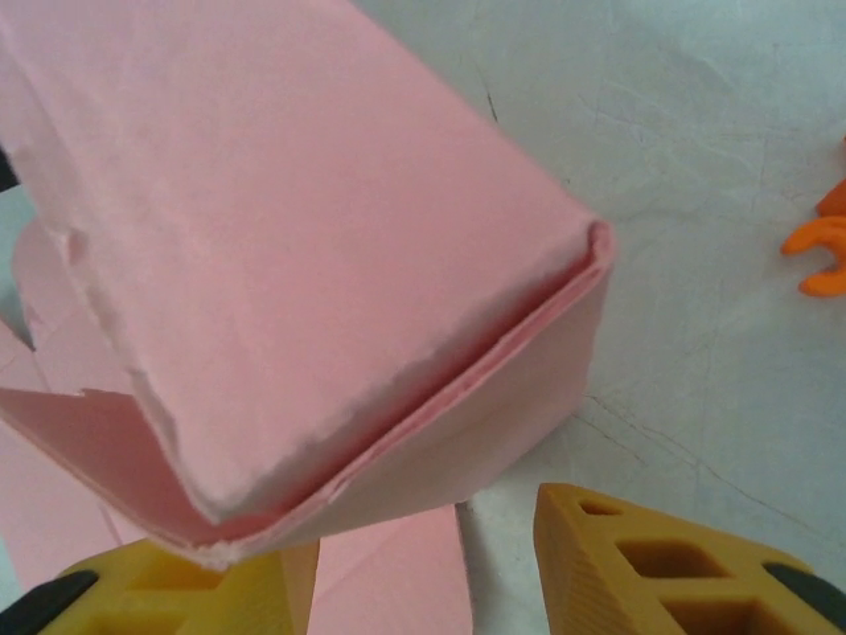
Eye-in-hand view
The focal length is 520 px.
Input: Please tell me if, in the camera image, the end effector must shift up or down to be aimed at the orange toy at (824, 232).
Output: up
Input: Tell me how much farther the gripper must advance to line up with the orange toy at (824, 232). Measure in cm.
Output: 4.7 cm
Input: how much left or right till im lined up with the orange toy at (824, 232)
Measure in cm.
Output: right by 9.1 cm
